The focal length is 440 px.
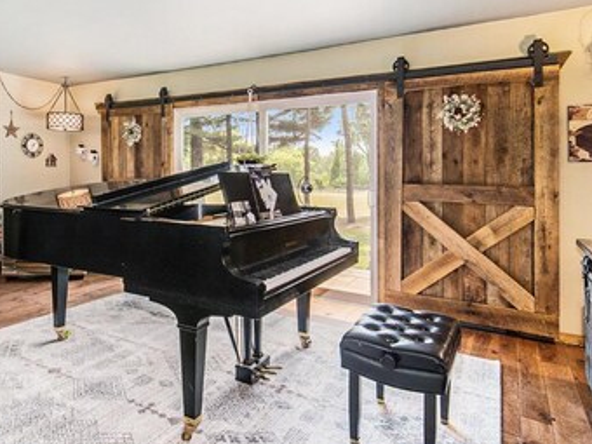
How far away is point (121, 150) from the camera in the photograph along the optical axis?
18.7 ft

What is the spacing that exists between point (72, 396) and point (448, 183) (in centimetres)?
347

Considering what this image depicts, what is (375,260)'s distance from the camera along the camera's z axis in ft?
15.1

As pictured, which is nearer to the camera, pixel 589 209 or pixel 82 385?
pixel 82 385

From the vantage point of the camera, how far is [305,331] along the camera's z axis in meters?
3.56

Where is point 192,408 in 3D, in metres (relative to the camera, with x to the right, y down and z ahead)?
(-0.55, 0.93, 2.26)

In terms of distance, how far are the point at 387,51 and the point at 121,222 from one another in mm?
3166

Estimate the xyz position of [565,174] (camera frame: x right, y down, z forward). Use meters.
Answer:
(2.05, -0.42, 3.99)

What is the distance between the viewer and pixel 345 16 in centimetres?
367

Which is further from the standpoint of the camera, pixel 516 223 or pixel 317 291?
pixel 317 291

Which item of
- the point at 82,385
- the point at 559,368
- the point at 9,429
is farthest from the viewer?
the point at 559,368

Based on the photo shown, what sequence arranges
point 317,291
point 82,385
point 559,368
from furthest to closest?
point 317,291
point 559,368
point 82,385

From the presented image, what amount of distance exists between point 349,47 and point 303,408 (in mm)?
3398

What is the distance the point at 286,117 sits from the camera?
492cm

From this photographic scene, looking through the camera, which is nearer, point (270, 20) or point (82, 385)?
point (82, 385)

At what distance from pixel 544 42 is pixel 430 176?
53.0 inches

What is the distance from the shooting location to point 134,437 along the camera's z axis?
219 centimetres

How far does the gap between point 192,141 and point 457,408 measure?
3943mm

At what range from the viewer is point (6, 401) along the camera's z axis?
93.2 inches

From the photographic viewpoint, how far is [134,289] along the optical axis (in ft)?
7.66

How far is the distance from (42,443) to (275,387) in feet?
4.43

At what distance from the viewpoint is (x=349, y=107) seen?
4621 millimetres

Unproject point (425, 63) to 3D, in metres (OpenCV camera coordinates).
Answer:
(1.14, -1.49, 4.23)
